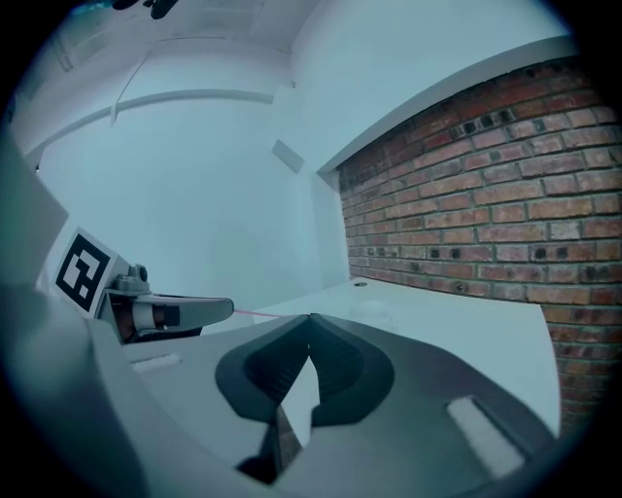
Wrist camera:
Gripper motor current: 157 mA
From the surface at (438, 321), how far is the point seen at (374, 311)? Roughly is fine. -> 8 inches
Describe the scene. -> A wide-angle view looks past a gripper with dark, ribbed fingers towards a mostly bare white table. Behind it are pale walls and a section of exposed brick on the right. Another mechanical part is visible on the left.
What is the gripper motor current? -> The gripper motor current is 157 mA.
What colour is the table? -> White
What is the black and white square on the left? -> A printed fiducial marker
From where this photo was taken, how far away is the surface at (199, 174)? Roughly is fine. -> 26 inches
